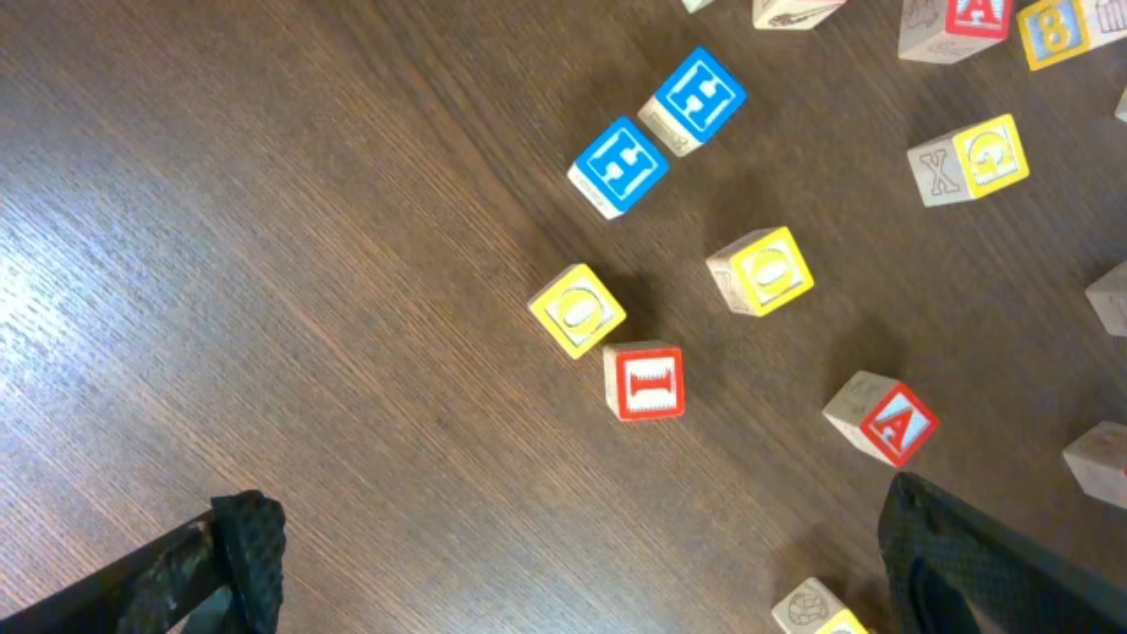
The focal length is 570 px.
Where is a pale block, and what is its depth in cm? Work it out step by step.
Location: (1097, 451)
Edge pixels: (1095, 427), (1095, 497)
Size in the image = 497 - 427 = 70 px
Real size ~ 3.7 cm
Distance from the camera = focal length * real size / size in the image = 570 * 3.7 / 70 = 30.1 cm
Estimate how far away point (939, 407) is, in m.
0.30
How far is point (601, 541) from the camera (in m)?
0.28
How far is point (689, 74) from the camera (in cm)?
24.1
